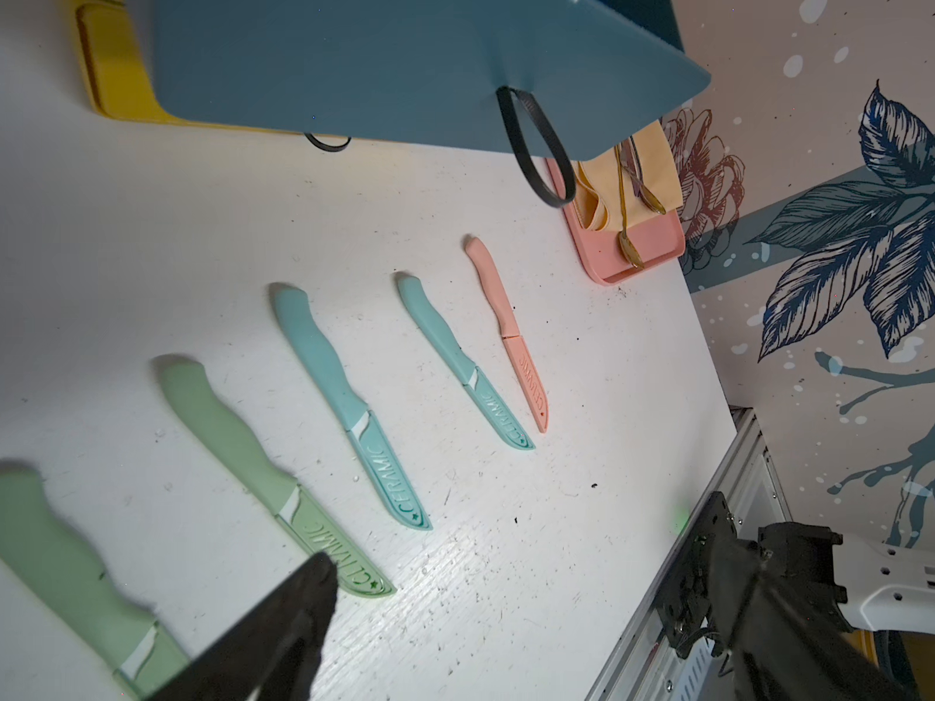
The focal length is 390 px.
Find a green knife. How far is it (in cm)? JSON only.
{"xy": [207, 417], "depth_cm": 20.3}
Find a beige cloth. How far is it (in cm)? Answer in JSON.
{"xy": [596, 173], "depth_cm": 48.4}
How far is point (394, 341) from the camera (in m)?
0.28
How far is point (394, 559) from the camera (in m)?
0.25
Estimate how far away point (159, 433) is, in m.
0.19
